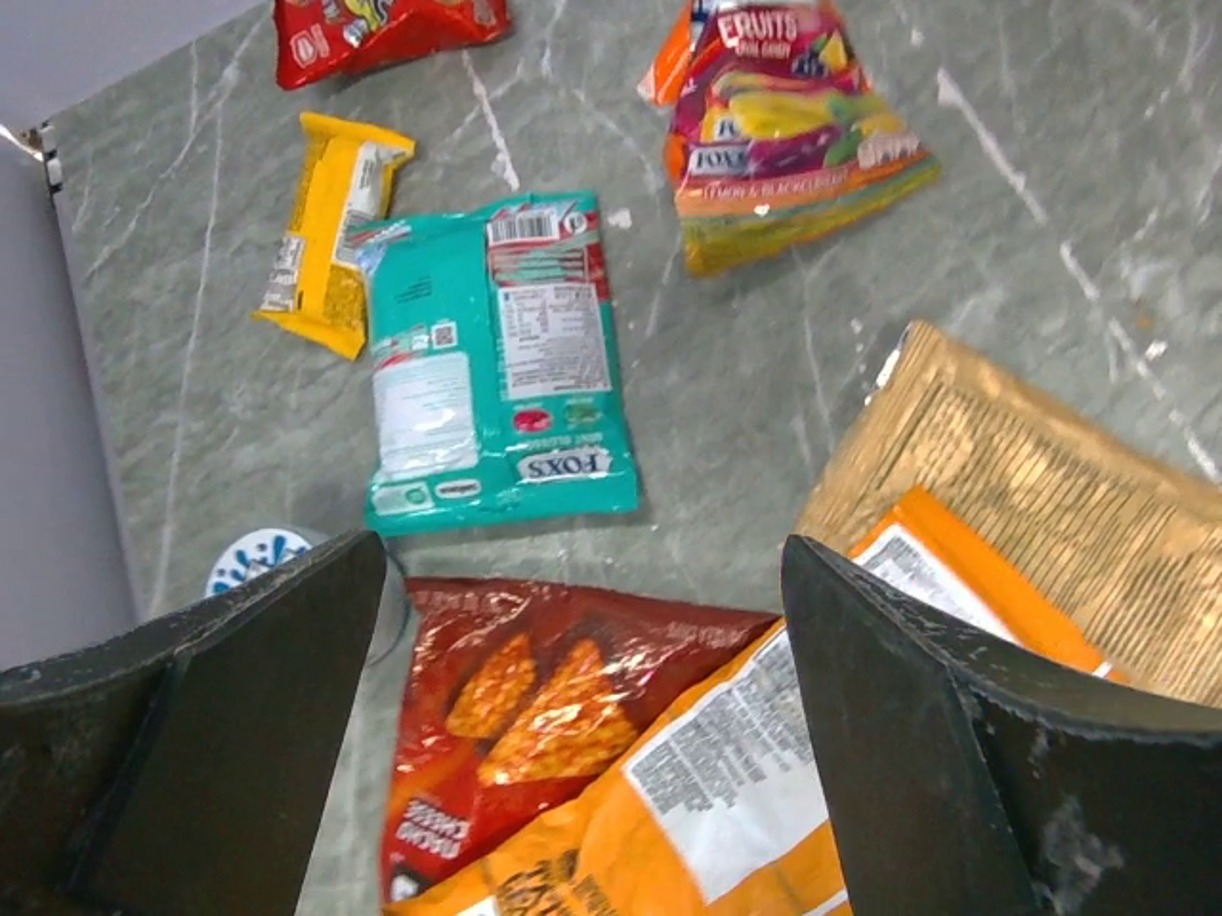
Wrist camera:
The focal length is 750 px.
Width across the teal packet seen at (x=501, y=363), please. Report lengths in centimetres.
Just about 12.2 cm.

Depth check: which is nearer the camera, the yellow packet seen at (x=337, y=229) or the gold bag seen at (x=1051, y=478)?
The gold bag is the nearer one.

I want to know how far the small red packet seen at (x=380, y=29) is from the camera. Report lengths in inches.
Somewhere near 16.4 in.

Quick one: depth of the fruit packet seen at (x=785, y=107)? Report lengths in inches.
The depth is 13.6 in.

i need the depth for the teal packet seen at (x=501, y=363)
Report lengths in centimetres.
Somewhere near 36.4 cm.

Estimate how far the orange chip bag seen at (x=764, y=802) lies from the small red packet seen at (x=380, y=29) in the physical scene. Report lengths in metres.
Looks like 0.438 m.

